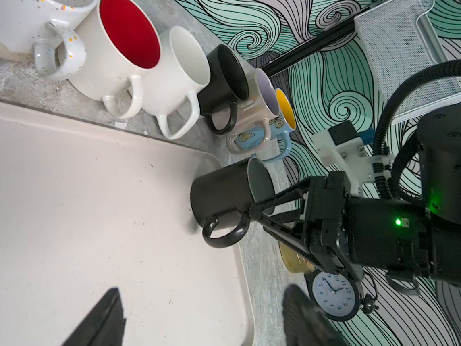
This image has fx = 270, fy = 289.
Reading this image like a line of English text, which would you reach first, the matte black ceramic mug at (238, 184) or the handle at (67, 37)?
The handle.

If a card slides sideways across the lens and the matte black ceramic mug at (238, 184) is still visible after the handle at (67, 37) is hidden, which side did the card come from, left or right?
Left.

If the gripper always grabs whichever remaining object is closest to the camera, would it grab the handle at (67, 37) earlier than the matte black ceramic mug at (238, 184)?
Yes.

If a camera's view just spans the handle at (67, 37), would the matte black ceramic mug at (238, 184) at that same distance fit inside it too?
No.

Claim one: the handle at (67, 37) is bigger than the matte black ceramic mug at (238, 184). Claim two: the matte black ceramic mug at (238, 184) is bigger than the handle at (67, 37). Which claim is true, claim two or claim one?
Claim two.

